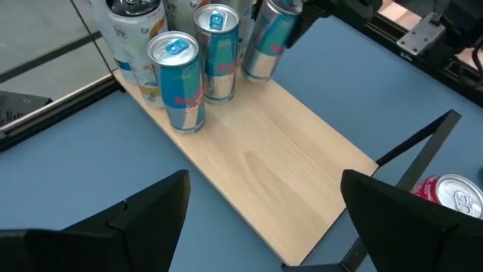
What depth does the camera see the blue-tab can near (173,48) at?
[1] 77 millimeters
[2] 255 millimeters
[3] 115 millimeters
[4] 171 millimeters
2

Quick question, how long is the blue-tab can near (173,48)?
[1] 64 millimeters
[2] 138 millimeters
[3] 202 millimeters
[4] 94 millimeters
2

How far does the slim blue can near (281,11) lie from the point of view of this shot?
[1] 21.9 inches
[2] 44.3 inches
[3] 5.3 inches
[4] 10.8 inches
4

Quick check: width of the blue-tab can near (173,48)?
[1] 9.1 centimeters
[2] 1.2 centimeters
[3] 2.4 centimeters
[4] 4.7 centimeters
4

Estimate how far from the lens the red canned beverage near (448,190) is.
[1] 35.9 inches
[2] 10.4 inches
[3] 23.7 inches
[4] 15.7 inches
2

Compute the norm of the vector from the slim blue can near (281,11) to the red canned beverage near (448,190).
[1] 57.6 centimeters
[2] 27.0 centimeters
2

